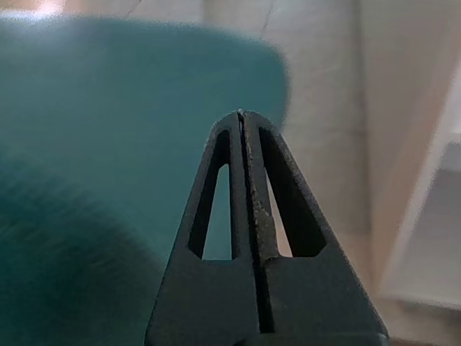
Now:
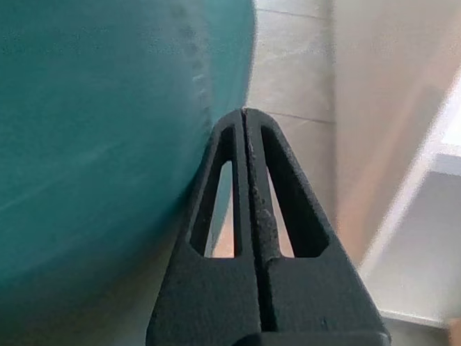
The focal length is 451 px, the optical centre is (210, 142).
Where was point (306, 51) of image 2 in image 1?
[338, 68]
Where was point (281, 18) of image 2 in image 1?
[313, 39]
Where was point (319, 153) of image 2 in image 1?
[354, 161]
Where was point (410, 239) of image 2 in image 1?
[443, 235]
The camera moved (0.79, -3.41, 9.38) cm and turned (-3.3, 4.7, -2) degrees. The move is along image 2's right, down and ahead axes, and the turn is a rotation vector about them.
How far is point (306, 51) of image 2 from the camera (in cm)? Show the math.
Same point in image 1: (338, 68)
Lens distortion: small
Without the rotation = (338, 68) rotated by (3.3, -4.7, 2) degrees = (303, 47)
Parallax in y = 47 − 51 = -4 px, too small to triangulate
Depth ≈ 143.5 cm
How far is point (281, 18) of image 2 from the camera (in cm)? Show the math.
Same point in image 1: (313, 39)
Lens distortion: small
Without the rotation = (313, 39) rotated by (3.3, -4.7, 2) degrees = (280, 16)
Parallax in y = 16 − 18 = -2 px, too small to triangulate
Depth ≈ 158.9 cm
